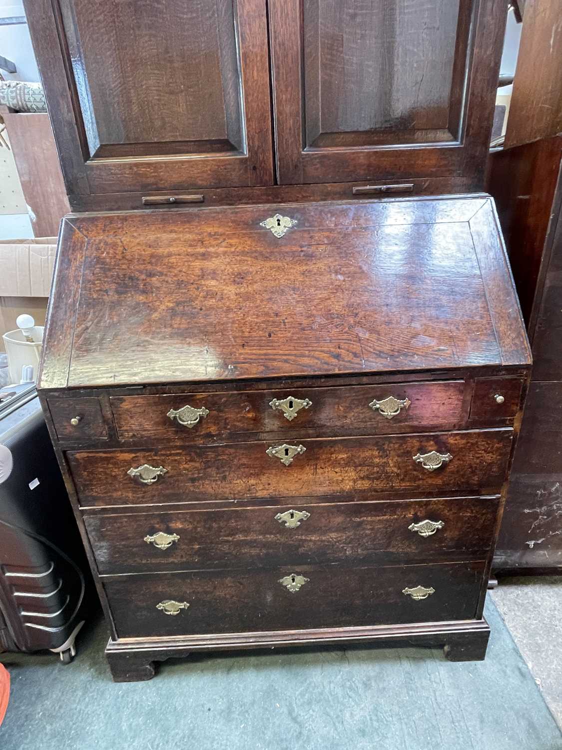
* **the sloping fall front desk lid max extent:** 922 millimeters.
* **the sloping fall front desk lid camera distance:** 993 millimeters.
* **the drawer front located at (300, 471) length estimate:** 877 millimeters.
